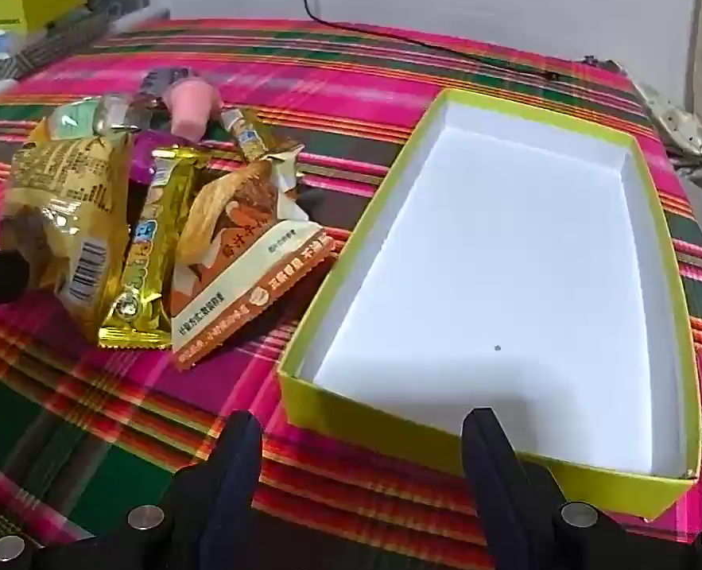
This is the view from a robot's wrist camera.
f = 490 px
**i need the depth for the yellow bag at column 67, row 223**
About 19 cm from the camera.

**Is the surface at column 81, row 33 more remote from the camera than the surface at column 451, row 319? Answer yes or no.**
yes

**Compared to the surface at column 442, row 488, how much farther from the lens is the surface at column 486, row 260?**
The gap is 9 cm.

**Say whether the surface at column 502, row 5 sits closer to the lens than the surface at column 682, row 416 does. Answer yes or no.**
no

